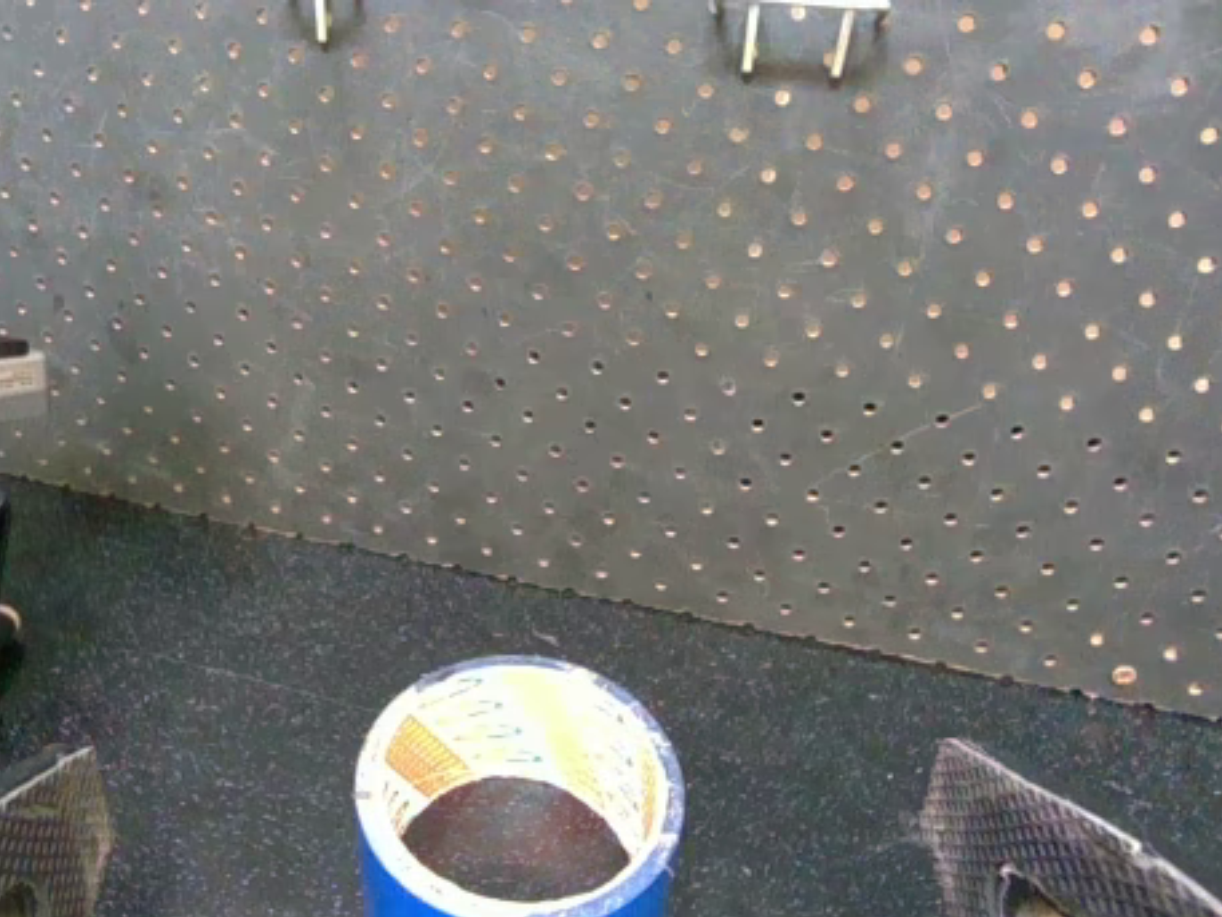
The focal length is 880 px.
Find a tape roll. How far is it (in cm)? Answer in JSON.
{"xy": [509, 717], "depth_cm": 28.4}
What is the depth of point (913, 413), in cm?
31.8
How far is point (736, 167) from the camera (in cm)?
30.2
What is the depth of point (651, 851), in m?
0.227
